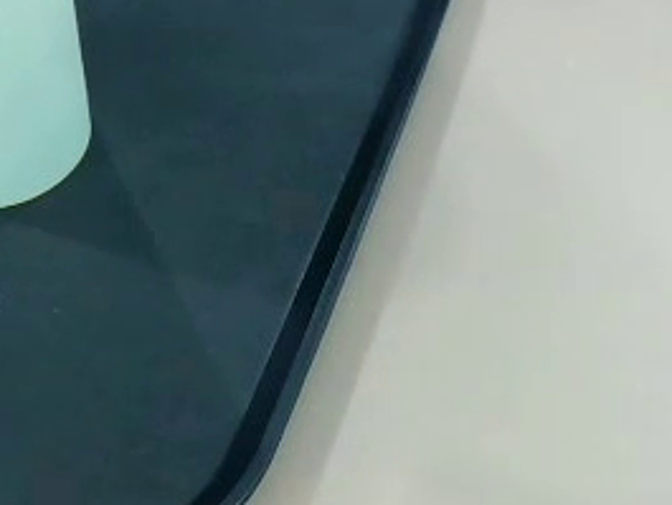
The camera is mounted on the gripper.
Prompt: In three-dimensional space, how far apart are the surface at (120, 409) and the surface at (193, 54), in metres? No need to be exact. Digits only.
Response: 0.15

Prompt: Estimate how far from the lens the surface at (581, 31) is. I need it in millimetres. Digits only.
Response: 376

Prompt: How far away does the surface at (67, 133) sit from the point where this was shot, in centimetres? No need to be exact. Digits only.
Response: 30

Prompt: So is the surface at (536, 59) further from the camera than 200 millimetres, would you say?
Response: Yes

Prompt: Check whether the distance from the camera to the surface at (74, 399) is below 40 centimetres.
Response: Yes

